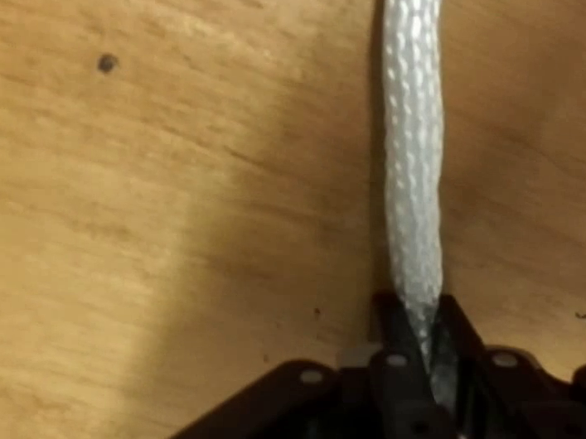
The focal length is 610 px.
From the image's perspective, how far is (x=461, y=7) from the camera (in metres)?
0.149

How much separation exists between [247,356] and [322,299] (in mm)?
27

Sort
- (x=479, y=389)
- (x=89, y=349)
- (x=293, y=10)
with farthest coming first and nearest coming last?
(x=89, y=349) > (x=293, y=10) > (x=479, y=389)

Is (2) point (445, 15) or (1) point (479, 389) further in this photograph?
(2) point (445, 15)

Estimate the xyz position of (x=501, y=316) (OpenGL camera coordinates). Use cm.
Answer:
(6.0, -2.8, -17.2)

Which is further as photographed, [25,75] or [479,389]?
[25,75]

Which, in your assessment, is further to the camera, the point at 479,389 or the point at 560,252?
the point at 560,252

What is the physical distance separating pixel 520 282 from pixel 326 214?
0.059 metres

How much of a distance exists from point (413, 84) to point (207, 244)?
6.6 centimetres

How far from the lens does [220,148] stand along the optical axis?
0.509 feet

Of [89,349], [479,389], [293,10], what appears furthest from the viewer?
[89,349]

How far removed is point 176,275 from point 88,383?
0.136ft

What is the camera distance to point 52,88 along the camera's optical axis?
14.9 centimetres

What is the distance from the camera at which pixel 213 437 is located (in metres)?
0.100

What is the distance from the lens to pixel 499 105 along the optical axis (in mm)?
156

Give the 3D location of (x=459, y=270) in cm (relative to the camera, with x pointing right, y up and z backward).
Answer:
(4.6, -1.4, -16.7)

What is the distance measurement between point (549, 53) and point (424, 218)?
5.1cm

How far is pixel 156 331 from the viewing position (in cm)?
16.7

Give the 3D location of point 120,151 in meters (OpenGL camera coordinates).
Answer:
(-0.043, 0.017, -0.154)

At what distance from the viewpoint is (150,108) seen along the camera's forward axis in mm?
152

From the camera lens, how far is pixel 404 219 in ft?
0.505

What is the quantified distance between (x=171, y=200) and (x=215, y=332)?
39 mm

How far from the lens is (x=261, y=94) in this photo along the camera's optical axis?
5.99 inches
